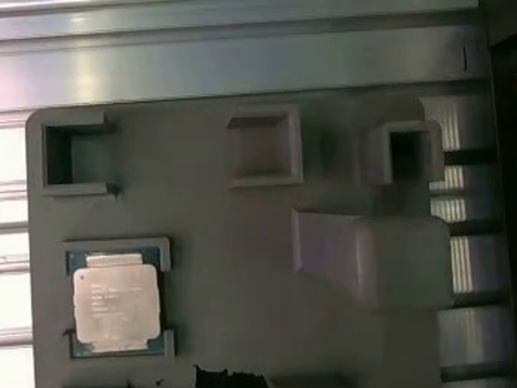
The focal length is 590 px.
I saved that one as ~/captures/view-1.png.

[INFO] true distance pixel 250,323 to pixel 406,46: 176 millimeters
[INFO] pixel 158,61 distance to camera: 319 millimeters
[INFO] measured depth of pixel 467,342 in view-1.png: 341 millimeters
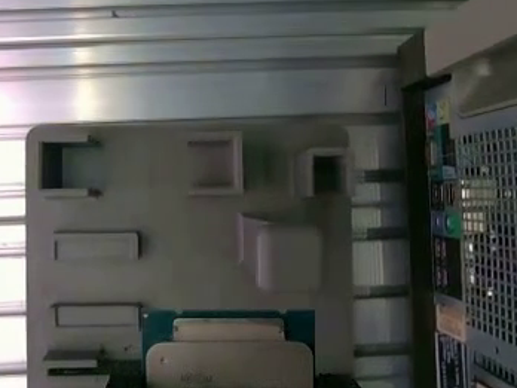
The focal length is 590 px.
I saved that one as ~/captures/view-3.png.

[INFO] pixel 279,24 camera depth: 406 millimeters
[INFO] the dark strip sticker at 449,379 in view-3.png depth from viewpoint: 405 millimeters
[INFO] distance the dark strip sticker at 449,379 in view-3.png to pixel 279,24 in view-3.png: 263 millimeters
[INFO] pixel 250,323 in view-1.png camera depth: 320 millimeters
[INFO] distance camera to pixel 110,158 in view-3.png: 384 millimeters
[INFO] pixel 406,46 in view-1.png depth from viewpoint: 338 millimeters
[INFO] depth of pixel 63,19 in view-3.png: 386 millimeters
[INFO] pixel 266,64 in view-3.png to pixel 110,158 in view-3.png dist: 124 millimeters
